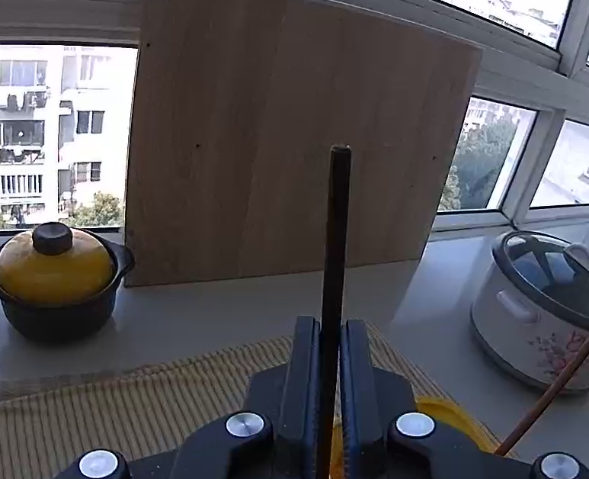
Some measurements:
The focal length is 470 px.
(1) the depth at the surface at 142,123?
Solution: It's roughly 21.0 in from the lens.
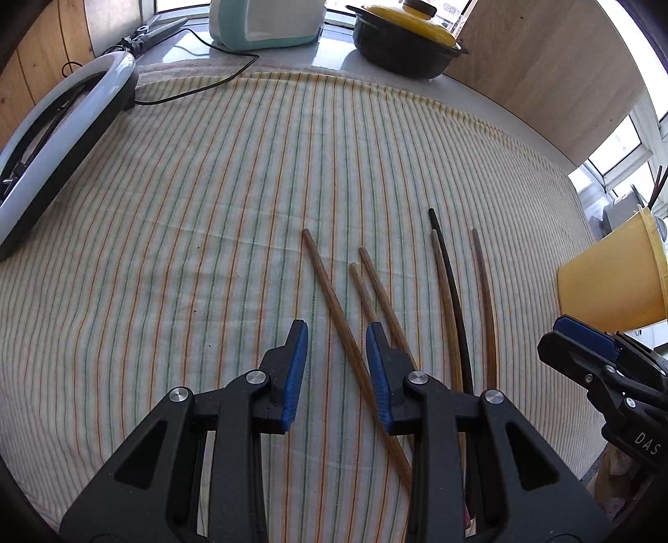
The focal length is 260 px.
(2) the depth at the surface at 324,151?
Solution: It's roughly 7.0 in from the lens.
